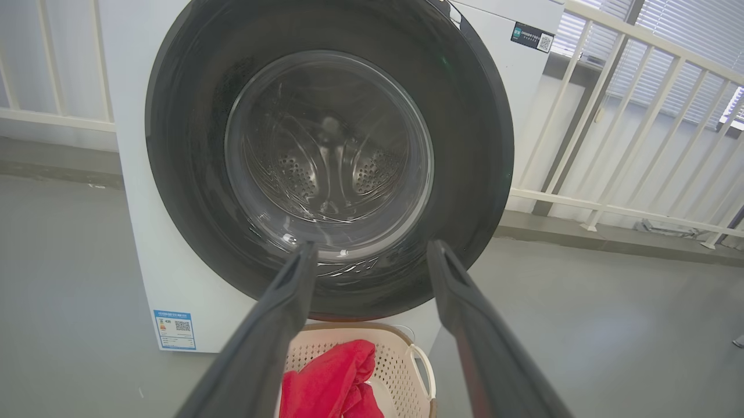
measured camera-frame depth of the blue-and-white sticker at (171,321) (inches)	22
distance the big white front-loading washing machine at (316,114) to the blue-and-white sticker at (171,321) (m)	0.49
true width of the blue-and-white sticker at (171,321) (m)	0.07
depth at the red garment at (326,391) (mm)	483
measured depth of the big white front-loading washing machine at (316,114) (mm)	438
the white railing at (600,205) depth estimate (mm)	1706
